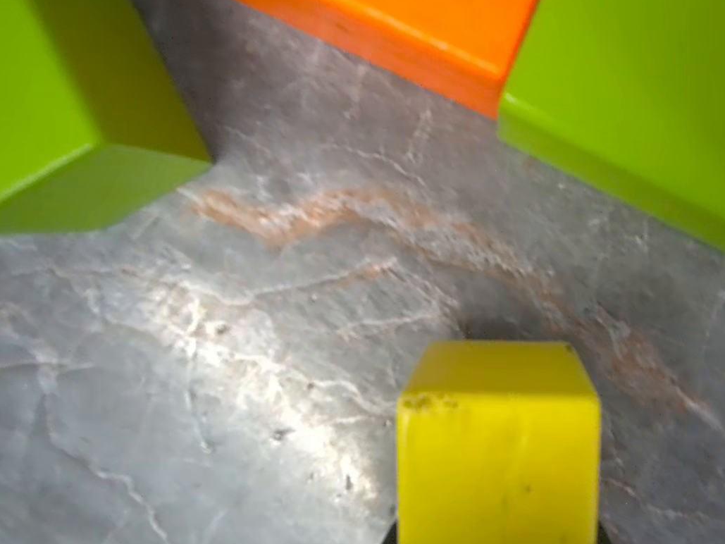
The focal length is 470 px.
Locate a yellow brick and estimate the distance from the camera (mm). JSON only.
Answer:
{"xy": [500, 458], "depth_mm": 63}

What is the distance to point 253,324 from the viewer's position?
0.112 meters

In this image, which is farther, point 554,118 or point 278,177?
point 278,177

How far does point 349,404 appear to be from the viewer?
0.355 ft

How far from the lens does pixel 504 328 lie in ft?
0.322

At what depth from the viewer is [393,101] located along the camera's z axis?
10.0 cm

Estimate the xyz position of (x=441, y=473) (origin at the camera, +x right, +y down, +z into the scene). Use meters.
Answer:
(0.011, 0.027, 0.066)

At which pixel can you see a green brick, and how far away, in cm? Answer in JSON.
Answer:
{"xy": [714, 92], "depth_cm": 5.8}

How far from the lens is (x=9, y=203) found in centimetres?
9.1

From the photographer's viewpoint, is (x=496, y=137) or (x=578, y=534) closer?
(x=578, y=534)

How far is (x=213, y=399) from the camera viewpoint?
11.6cm

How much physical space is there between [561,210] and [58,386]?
0.380 feet

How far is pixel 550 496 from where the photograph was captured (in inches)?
2.43

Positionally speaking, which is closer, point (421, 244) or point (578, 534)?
point (578, 534)

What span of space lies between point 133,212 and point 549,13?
92mm

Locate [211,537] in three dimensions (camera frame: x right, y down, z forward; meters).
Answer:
(-0.032, 0.057, 0.120)

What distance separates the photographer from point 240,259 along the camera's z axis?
0.112m

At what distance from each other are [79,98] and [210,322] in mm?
47

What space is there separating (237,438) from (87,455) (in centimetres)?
3.4
